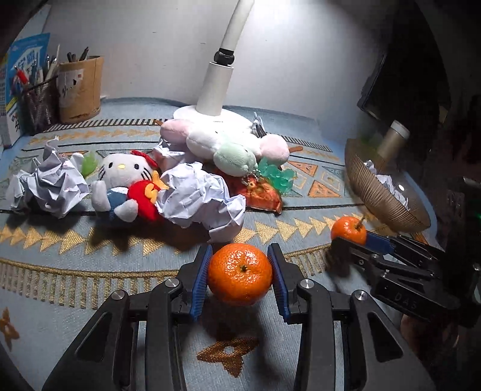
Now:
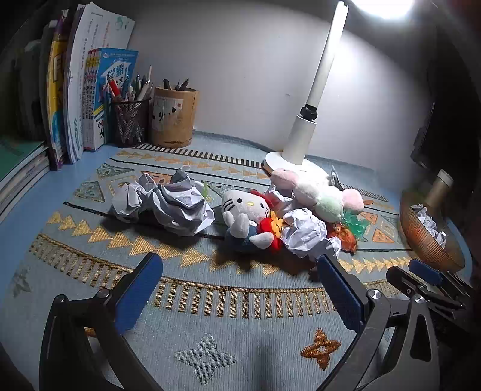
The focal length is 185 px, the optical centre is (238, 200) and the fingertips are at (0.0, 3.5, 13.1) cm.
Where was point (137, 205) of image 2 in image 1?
[21, 194]
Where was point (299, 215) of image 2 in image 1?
[180, 171]
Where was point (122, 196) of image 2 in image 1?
[11, 188]
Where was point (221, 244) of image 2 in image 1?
[98, 220]
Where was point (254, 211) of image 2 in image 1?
[126, 175]
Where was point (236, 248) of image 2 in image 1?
[106, 224]
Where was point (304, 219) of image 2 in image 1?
[185, 176]
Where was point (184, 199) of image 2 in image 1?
[51, 177]
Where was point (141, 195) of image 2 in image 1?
[24, 183]
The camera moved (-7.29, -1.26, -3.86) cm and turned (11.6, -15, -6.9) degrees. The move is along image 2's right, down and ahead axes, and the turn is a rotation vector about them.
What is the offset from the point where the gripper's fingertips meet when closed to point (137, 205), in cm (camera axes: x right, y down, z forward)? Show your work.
In image 1: (21, 194)
Lens distortion: too large to triangulate
Depth by eye ≈ 16.4 cm
Right of the camera ≈ -10.0 cm
Down from the camera ≈ 0.4 cm
From the fingertips = (right, down, depth) - fingertips = (-10.0, 0.4, 16.4) - (0.0, 3.5, 13.1) = (-10.0, -3.1, 3.3) cm
Would closing now pinch that exact spot? no
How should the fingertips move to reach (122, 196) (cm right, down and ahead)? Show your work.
In image 1: (11, 188)
Lens distortion: too large to triangulate
Depth by eye ≈ 16.4 cm
Right of the camera ≈ -12.0 cm
Down from the camera ≈ -0.4 cm
From the fingertips = (right, down, depth) - fingertips = (-12.0, -0.4, 16.4) - (0.0, 3.5, 13.1) = (-12.0, -3.9, 3.3) cm
Would closing now pinch that exact spot? no
